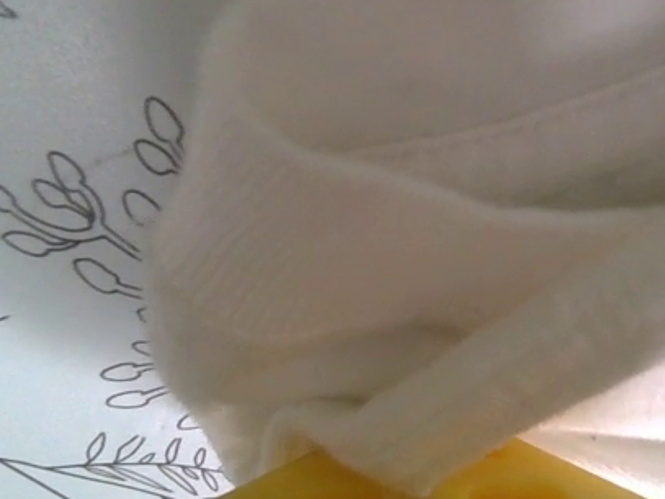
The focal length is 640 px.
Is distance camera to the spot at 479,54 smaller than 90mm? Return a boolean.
True
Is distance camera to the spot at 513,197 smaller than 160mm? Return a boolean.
True
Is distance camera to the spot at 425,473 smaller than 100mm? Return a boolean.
True
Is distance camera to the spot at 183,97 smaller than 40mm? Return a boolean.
False
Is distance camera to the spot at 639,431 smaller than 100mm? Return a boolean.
True
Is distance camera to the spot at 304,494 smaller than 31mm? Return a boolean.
False
